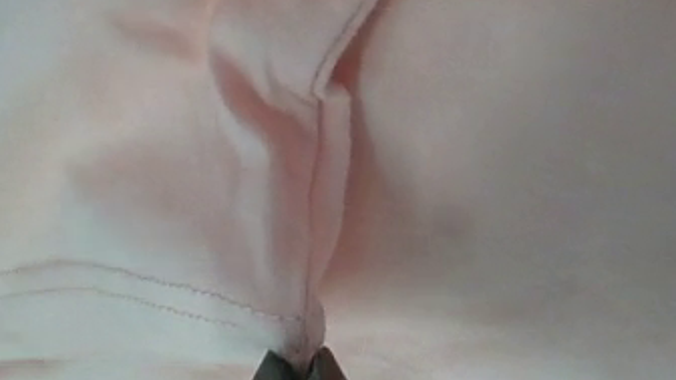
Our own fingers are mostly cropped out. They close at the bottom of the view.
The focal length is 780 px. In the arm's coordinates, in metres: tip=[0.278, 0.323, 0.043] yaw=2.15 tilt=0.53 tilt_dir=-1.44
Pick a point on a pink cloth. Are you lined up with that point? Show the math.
Pink cloth: at (540, 97)
Going straight down, the gripper lands at: (354, 301)
Gap right in the picture ≈ 0.029 m
Gap up in the picture ≈ 0.049 m
Picture right, in the arm's axes = (cos(yaw), sin(yaw)) = (cos(2.15), sin(2.15)) = (-0.547, 0.837)
Picture up, in the arm's axes = (-sin(yaw), cos(yaw)) = (-0.837, -0.547)
Move = gap right × picture right + gap up × picture up = 0.029 × (-0.547, 0.837) + 0.049 × (-0.837, -0.547) = (-0.057, -0.003) m
New position = tip + move = (0.278, 0.323) + (-0.057, -0.003) = (0.221, 0.320) m
Distance to move = √((-0.057)² + (-0.003)²) = 0.057 m
Lined up (within 0.02 m)? 0.057 ≥ 0.02, so no
